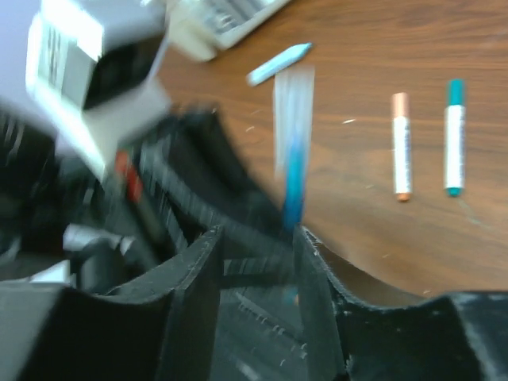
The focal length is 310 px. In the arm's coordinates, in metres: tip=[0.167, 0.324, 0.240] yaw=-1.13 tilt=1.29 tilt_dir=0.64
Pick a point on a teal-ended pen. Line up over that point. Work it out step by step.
Teal-ended pen: at (456, 110)
Spot straight below the gripper: (260, 233)
Gap right in the picture ≈ 0.100 m
Gap up in the picture ≈ 0.153 m
Picture right, in the arm's axes = (cos(yaw), sin(yaw)) = (cos(-1.13), sin(-1.13)) = (0.427, -0.904)
Picture up, in the arm's axes = (-sin(yaw), cos(yaw)) = (0.904, 0.427)
Move = gap right * picture right + gap up * picture up = 0.100 * (0.427, -0.904) + 0.153 * (0.904, 0.427) = (0.181, -0.025) m
Target = tip + move = (0.167, 0.324) + (0.181, -0.025) = (0.348, 0.299) m
Distance to move = sqrt(0.181^2 + (-0.025)^2) = 0.183 m
Lined up to begin with (within 0.02 m)? 0.183 >= 0.02, so no
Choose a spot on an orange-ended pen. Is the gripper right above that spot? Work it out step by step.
Orange-ended pen: at (401, 131)
Spot straight below the gripper: (260, 233)
Gap right in the picture ≈ 0.046 m
Gap up in the picture ≈ 0.147 m
Picture right, in the arm's axes = (cos(yaw), sin(yaw)) = (cos(-1.13), sin(-1.13)) = (0.427, -0.904)
Picture up, in the arm's axes = (-sin(yaw), cos(yaw)) = (0.904, 0.427)
Move = gap right * picture right + gap up * picture up = 0.046 * (0.427, -0.904) + 0.147 * (0.904, 0.427) = (0.153, 0.021) m
Target = tip + move = (0.167, 0.324) + (0.153, 0.021) = (0.320, 0.345) m
Distance to move = sqrt(0.153^2 + 0.021^2) = 0.154 m
Lined up (within 0.02 m)? 0.154 >= 0.02, so no
